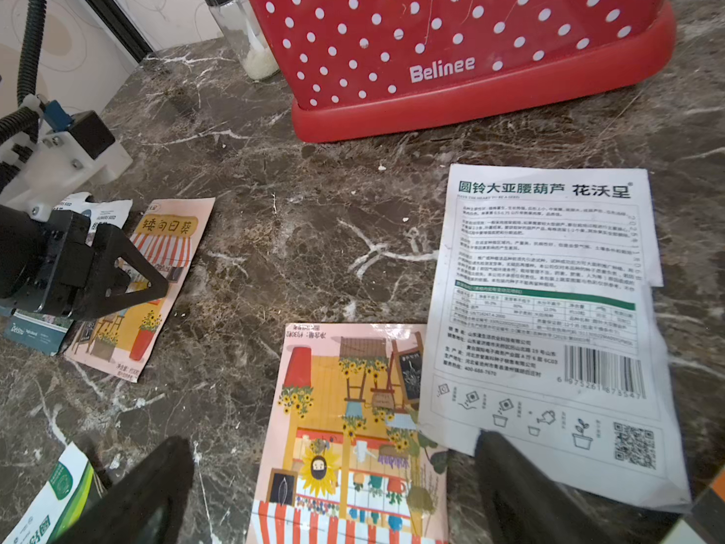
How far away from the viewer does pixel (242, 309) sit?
25.8 cm

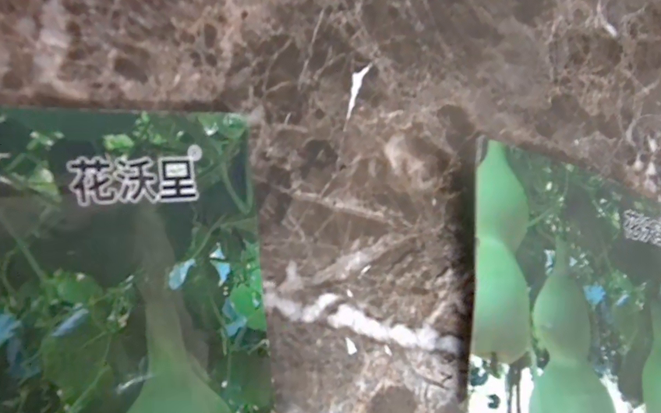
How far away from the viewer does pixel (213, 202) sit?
11.4 cm

